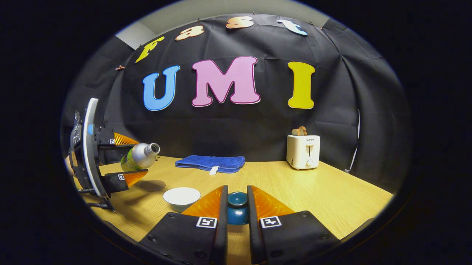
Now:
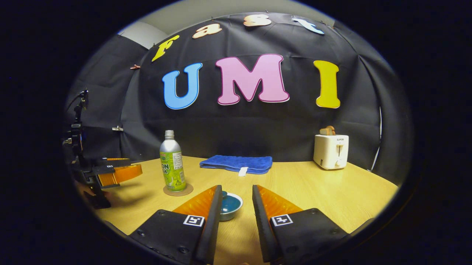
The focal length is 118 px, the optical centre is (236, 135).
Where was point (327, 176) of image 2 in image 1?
[298, 175]
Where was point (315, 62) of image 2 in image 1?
[289, 64]
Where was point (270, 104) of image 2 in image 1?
[241, 105]
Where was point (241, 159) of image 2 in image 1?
[214, 159]
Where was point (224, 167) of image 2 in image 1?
[197, 166]
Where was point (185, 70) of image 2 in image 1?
[164, 72]
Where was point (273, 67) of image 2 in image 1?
[246, 69]
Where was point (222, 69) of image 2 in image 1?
[197, 72]
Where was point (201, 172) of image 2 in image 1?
[175, 171]
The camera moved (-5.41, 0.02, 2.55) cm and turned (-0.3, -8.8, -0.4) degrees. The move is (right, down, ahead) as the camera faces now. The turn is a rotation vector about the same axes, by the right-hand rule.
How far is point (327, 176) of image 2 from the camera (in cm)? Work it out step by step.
In image 1: (298, 175)
Lens distortion: too large to triangulate
Depth by eye ≈ 32.2 cm
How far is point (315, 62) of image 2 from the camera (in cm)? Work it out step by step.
In image 1: (289, 64)
Lens distortion: too large to triangulate
Depth by eye ≈ 41.2 cm
